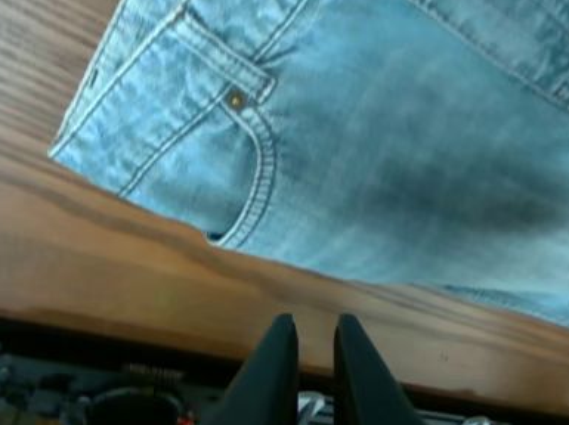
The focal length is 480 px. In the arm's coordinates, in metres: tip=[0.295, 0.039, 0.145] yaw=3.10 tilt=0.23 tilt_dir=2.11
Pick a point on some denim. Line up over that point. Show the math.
Denim: at (442, 93)
Spot straight below the gripper: (278, 49)
Offset right in the image ≈ 0.079 m
Offset up in the image ≈ -0.029 m
Image right, in the arm's axes = (cos(yaw), sin(yaw)) = (cos(3.10), sin(3.10)) = (-0.999, 0.042)
Image up, in the arm's axes = (-sin(yaw), cos(yaw)) = (-0.042, -0.999)
Move = offset right · image right + offset up · image up = 0.079 · (-0.999, 0.042) + (-0.029) · (-0.042, -0.999) = (-0.078, 0.032) m
Target = tip + move = (0.295, 0.039) + (-0.078, 0.032) = (0.217, 0.071) m
Length of the move = √((-0.078)² + 0.032²) = 0.084 m
Lined up before the move (within 0.02 m)? 0.084 ≥ 0.02, so no
